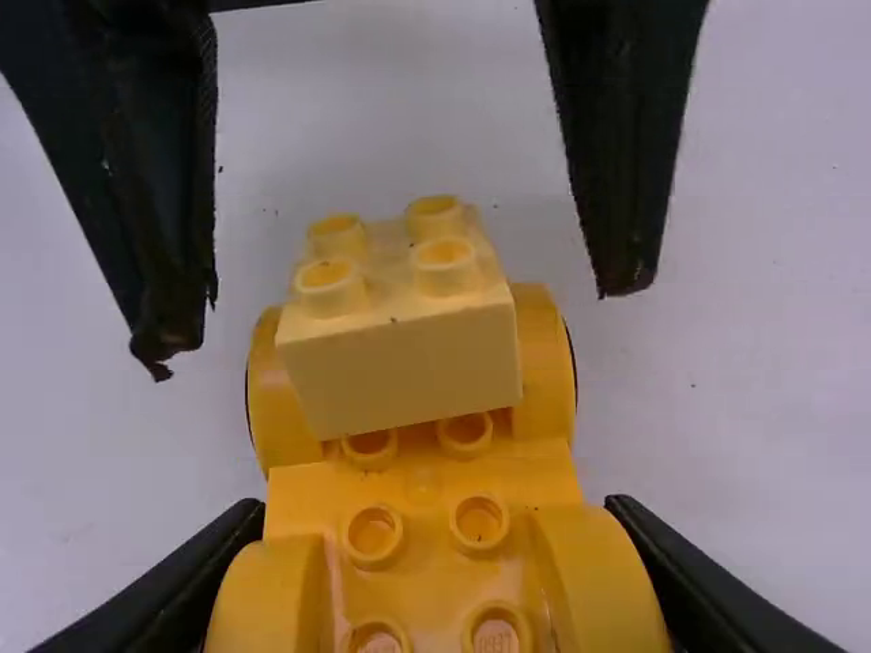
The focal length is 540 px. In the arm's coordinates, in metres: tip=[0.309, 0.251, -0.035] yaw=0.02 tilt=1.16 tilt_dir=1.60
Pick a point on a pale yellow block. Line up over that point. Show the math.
Pale yellow block: pixel (410, 374)
Going straight down, the gripper lands at: (441, 528)
Offset right in the image ≈ -0.004 m
Offset up in the image ≈ 0.012 m
Image right, in the arm's axes = (cos(yaw), sin(yaw)) = (cos(0.02), sin(0.02)) = (1.000, 0.020)
Image up, in the arm's axes = (-sin(yaw), cos(yaw)) = (-0.020, 1.000)
Move = offset right × image right + offset up × image up = -0.004 × (1.000, 0.020) + 0.012 × (-0.020, 1.000) = (-0.004, 0.012) m
Target = tip + move = (0.309, 0.251) + (-0.004, 0.012) = (0.305, 0.263) m
Length of the move = √((-0.004)² + 0.012²) = 0.013 m
Lined up before moving (within 0.02 m)? 0.013 < 0.02, so yes
